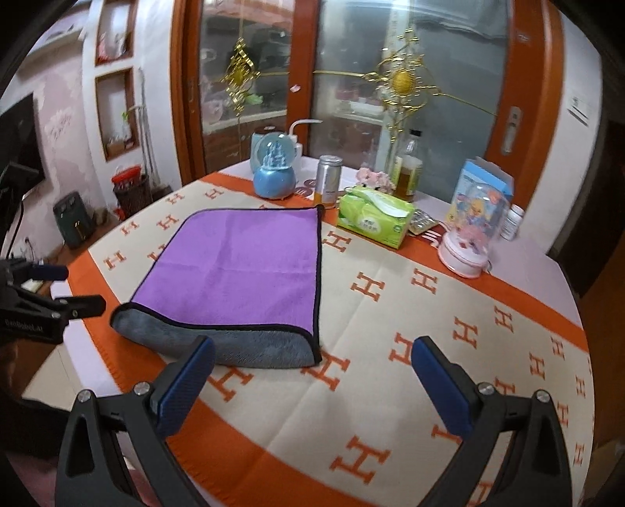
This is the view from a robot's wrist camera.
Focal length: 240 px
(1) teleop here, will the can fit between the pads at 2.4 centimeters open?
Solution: No.
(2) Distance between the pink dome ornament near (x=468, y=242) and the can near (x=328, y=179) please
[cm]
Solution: 31.4 centimeters.
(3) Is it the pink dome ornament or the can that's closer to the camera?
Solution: The pink dome ornament.
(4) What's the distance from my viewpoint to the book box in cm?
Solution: 41.2 centimeters.
